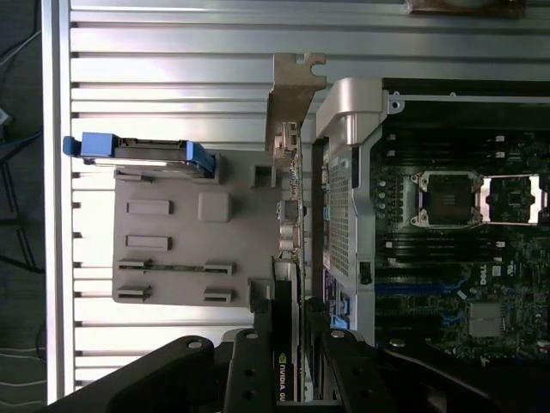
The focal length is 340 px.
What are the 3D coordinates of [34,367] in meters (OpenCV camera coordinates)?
(-0.927, 0.608, 1.296)

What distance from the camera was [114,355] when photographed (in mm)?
452

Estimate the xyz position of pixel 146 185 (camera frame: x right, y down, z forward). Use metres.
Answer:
(-0.166, -0.033, 0.440)

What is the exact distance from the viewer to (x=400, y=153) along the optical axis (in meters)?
0.436

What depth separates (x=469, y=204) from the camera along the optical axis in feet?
1.446

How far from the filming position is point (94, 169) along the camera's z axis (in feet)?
1.473

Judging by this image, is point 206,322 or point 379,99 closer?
point 379,99

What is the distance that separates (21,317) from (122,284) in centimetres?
119.2

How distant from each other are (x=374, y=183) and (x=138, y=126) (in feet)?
1.050

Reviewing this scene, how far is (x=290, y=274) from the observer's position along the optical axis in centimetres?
14.6

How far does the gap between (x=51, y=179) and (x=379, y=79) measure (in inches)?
16.60

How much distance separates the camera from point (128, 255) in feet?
1.437

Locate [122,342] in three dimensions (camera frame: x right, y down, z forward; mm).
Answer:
(-204, 178, 452)

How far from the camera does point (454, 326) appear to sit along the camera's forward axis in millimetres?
445

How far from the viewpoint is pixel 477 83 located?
0.290 metres

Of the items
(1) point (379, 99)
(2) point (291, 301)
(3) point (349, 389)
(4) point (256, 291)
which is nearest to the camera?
(3) point (349, 389)

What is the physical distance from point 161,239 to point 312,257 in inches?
7.66

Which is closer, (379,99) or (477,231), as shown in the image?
(379,99)

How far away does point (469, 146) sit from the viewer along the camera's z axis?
17.30 inches

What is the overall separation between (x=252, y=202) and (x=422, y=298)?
0.843 feet

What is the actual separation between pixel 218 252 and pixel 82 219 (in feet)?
0.620

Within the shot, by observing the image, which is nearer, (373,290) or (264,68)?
(373,290)

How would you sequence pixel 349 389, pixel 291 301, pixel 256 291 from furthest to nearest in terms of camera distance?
pixel 256 291, pixel 291 301, pixel 349 389
